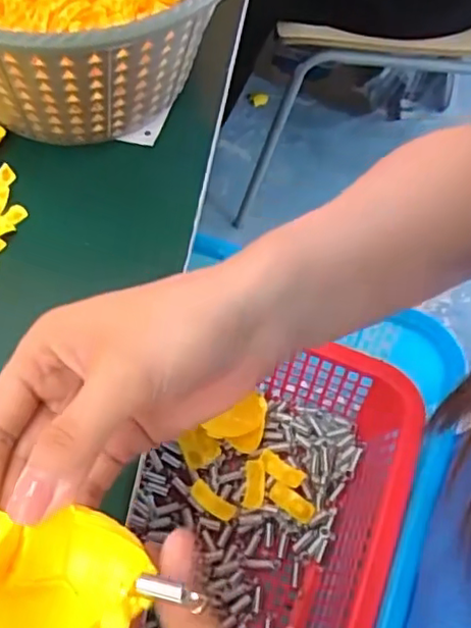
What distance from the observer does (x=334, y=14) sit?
0.95 meters

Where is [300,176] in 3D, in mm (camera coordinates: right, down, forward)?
(140, -303, 1419)

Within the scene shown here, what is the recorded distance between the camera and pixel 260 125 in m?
1.48

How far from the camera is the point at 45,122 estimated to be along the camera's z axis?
40.2 cm

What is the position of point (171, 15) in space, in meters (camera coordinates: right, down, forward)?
(-0.035, -0.164, 0.344)

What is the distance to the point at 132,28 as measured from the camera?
32.9cm

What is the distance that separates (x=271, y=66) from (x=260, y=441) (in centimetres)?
127.4

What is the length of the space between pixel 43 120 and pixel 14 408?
23.8cm

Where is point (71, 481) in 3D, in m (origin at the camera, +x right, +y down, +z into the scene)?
(-0.052, 0.053, 0.200)

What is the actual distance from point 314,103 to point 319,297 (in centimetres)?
141.3

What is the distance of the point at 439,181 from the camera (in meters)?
0.33

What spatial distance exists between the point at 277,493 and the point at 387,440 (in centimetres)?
8.4

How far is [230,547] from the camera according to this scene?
1.455ft

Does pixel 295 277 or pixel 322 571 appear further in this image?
pixel 322 571

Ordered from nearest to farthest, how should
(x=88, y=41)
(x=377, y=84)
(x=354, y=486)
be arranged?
(x=88, y=41)
(x=354, y=486)
(x=377, y=84)

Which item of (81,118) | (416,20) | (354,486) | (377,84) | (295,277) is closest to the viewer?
(295,277)

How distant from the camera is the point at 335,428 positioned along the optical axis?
1.586ft

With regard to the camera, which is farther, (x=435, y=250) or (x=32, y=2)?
(x=32, y=2)

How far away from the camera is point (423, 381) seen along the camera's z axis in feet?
1.46

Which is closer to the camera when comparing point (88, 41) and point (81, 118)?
point (88, 41)

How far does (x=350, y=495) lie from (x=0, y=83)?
353 millimetres

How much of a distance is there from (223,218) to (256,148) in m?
0.22

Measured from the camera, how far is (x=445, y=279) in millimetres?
348
